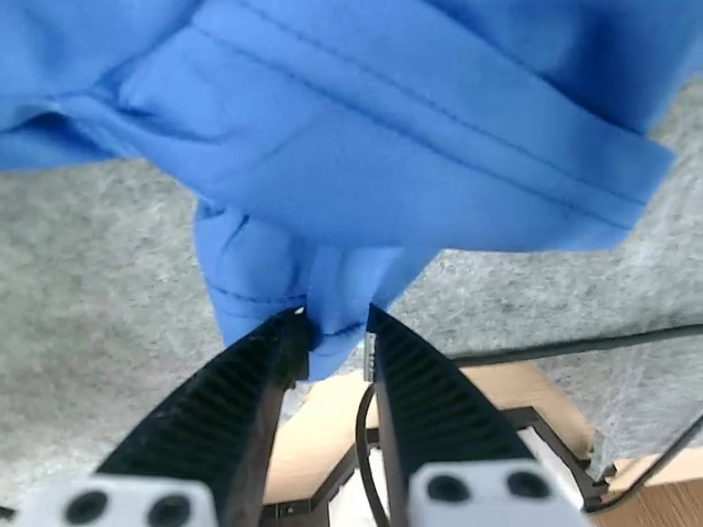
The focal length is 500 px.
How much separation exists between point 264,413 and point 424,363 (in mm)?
35

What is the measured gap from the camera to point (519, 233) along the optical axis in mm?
131

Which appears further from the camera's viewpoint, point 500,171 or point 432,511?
point 500,171

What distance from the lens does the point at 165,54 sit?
0.10 m

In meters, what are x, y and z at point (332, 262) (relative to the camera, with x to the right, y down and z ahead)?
(-0.003, 0.001, 0.130)

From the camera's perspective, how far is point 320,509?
227 mm

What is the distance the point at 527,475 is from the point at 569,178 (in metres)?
0.07

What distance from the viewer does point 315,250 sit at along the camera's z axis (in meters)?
0.13

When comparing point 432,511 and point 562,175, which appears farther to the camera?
point 562,175

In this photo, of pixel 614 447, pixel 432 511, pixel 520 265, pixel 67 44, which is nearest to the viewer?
pixel 432 511

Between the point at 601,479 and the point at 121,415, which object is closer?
the point at 121,415

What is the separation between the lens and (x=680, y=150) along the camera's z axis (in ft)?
0.41

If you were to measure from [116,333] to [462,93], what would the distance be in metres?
0.11

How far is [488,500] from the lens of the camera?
0.07 m

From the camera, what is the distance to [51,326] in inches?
5.57

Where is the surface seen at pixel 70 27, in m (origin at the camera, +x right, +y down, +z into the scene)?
(-0.053, -0.044, 0.096)

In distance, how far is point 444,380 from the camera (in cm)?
10.3

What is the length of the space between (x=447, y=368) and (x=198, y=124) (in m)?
0.07

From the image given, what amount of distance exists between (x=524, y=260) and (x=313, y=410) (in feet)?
0.30

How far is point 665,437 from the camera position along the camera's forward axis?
0.701 ft

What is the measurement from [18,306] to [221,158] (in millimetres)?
77

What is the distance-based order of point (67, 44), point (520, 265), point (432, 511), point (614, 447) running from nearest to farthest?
point (432, 511) < point (67, 44) < point (520, 265) < point (614, 447)

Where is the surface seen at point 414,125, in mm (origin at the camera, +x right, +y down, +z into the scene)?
(16, -30, 112)
